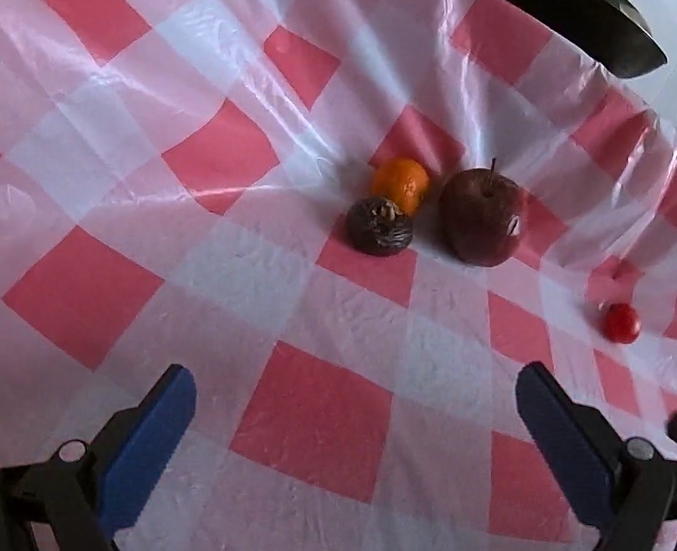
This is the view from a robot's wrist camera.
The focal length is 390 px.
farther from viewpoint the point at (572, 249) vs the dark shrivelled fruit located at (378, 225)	The point at (572, 249).
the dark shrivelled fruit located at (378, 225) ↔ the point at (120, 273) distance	145 mm.
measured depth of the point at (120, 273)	156 mm.
